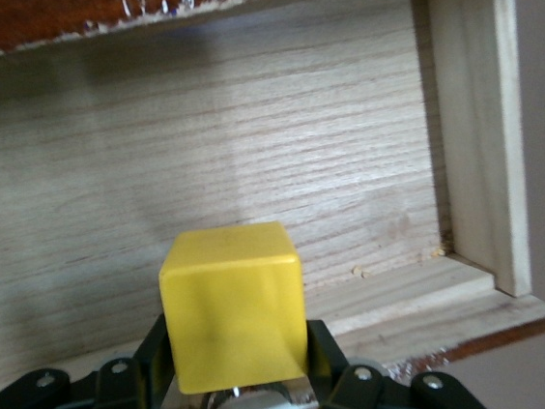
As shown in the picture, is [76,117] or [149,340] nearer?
[149,340]

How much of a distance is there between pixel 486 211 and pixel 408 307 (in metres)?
0.069

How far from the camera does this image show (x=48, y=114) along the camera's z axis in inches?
7.30

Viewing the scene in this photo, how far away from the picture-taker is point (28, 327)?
0.200 m

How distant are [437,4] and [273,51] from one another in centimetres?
9.3

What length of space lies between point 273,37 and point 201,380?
166 mm

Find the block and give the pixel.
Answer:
(233, 306)

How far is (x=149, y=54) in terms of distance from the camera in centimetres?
18.8

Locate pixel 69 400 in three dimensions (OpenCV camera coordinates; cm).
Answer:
(-5.7, 5.5, 10.4)

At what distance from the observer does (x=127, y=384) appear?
0.110 meters

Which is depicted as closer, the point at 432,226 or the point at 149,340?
the point at 149,340

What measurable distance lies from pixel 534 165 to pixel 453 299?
12.4 centimetres

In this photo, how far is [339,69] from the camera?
206mm

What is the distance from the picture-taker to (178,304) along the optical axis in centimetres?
12.5

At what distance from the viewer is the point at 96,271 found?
20.1 cm

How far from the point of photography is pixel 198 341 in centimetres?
12.8

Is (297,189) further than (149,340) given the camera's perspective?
Yes

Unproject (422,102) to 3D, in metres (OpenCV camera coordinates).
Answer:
(0.088, -0.060, 0.217)
